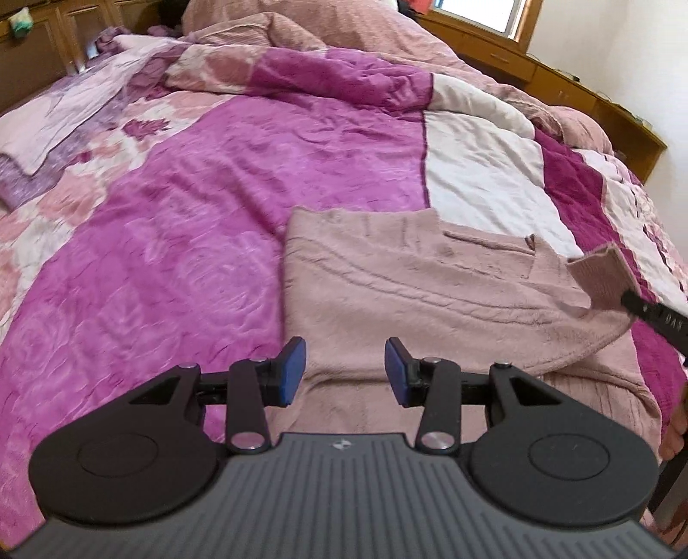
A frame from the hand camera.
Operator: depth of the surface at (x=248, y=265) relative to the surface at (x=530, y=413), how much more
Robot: 22.0 centimeters
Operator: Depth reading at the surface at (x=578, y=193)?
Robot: 55.4 centimeters
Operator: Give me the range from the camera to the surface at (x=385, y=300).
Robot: 27.5 centimeters
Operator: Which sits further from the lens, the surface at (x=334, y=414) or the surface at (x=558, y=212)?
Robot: the surface at (x=558, y=212)
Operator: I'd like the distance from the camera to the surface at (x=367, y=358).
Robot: 23.5 centimeters
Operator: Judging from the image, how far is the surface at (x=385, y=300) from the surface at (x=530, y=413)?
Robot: 21.2 centimeters
